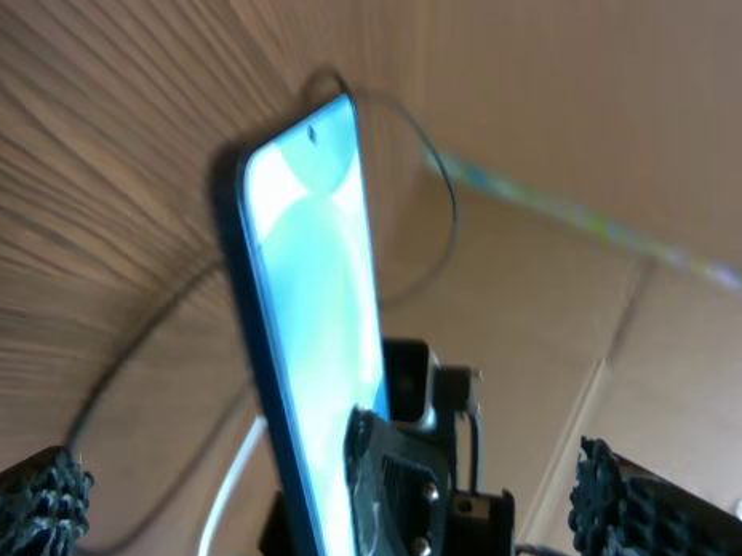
> I need to point straight at the phone at pixel (288,176). How much left/right, how much up/down? In centimetres, please. Answer in JSON. Count right and up as positive.
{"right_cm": -0.8, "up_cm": 4.6}
> If the hand keeps moving straight where it points, how far until the fingertips are level with the phone at pixel (288,176)? In centimetres, please. Answer in JSON.
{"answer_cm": 3.5}
